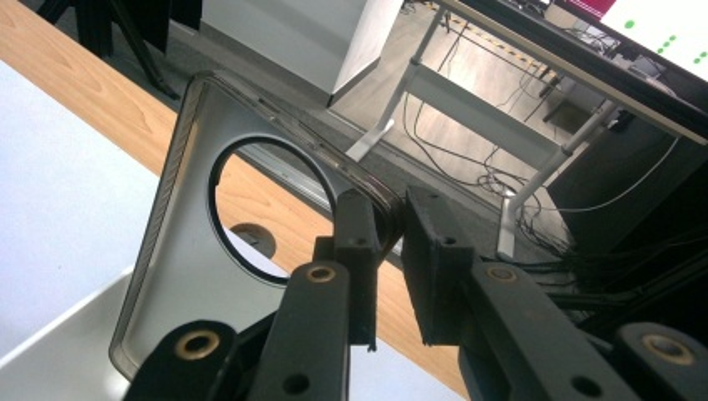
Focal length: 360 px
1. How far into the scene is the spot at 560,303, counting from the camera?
4.0 feet.
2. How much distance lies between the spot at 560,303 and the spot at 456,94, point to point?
3.0 feet.
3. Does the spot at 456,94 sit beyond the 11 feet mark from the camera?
No.
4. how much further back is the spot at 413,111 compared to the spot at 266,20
1.3 feet.
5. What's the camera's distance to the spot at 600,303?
3.7 feet.
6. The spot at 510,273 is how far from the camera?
0.2 feet.
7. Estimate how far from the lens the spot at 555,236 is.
5.7 feet.
